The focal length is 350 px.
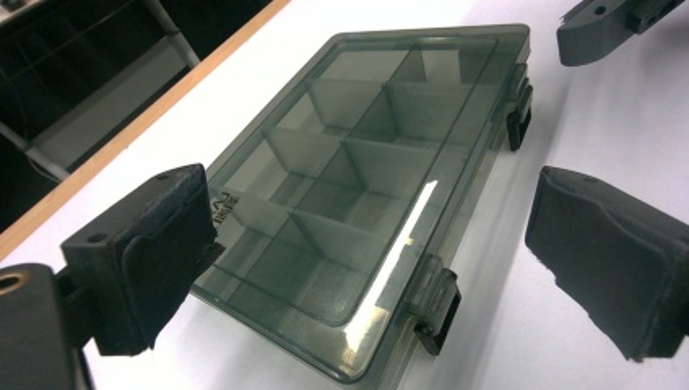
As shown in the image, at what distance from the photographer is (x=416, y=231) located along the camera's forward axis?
0.13m

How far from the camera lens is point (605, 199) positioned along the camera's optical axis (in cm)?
7.1

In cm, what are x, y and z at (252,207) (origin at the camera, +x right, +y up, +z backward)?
(-4.4, -0.6, -16.9)

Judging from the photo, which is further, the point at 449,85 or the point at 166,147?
the point at 166,147

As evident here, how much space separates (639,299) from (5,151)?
1.72 metres

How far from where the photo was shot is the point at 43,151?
1.32 m

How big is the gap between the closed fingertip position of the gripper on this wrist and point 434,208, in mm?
33

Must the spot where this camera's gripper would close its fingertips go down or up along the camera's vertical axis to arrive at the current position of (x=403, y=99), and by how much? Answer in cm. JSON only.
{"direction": "up", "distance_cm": 5.7}

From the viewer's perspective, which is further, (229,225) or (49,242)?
(49,242)

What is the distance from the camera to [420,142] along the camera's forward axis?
0.22m

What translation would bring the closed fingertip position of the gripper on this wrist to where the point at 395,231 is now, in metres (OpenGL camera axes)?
(0.009, -0.012, -0.020)

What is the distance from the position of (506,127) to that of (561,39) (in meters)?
0.07

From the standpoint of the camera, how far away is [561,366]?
4.97 inches

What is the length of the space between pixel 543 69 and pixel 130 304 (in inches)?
10.40

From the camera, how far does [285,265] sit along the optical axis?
16.5cm

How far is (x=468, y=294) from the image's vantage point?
0.504ft

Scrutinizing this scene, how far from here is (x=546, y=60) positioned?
238 mm

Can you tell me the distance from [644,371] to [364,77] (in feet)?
0.65

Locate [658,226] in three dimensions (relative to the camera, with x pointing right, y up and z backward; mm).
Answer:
(55, -5, -61)

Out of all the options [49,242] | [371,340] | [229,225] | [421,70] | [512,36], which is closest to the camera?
[371,340]

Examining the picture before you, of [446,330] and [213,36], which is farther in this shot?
[213,36]

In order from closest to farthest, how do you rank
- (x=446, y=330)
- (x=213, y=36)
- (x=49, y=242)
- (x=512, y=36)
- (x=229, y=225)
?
(x=446, y=330) < (x=229, y=225) < (x=512, y=36) < (x=49, y=242) < (x=213, y=36)

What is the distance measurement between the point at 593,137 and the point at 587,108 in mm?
25

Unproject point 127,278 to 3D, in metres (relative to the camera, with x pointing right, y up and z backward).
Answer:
(-0.040, -0.015, -0.065)

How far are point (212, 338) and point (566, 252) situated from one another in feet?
0.55

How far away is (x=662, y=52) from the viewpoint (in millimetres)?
211

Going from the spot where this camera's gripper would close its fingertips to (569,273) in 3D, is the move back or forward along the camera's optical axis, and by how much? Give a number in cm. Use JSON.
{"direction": "back", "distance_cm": 3.2}
